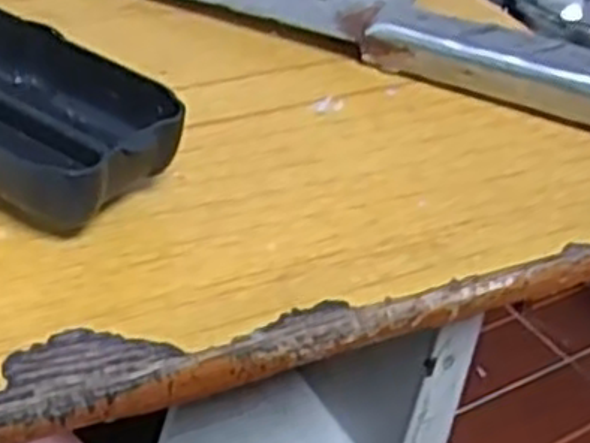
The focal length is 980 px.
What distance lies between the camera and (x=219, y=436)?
40.0cm

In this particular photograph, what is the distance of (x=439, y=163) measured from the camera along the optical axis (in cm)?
30.1

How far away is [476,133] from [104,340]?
151 mm

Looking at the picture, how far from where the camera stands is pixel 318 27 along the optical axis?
340 mm

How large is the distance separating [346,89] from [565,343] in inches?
53.61

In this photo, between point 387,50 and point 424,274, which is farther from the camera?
point 387,50

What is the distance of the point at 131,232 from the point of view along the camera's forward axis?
25.0cm

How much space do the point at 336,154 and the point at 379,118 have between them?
0.091 ft

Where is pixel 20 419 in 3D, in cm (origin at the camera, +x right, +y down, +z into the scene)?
(-5.8, 4.2, 20.0)

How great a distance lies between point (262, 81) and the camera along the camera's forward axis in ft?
1.076

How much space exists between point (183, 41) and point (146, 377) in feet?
0.527

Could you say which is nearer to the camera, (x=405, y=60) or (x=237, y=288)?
(x=237, y=288)

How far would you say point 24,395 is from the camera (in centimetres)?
20.2

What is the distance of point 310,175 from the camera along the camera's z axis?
28.3 centimetres

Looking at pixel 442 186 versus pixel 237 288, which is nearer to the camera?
pixel 237 288

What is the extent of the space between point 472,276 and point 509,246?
19 mm

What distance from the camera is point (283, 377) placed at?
0.425 metres

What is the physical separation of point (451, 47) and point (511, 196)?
0.205 feet

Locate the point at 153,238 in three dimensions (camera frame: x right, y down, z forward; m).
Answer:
(-0.036, 0.004, 0.250)

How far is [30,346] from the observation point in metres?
0.213

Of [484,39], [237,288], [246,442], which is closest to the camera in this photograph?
[237,288]

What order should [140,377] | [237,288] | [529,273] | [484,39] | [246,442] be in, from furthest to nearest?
1. [246,442]
2. [484,39]
3. [529,273]
4. [237,288]
5. [140,377]

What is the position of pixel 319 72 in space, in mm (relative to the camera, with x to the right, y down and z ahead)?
(8, -50, 337)
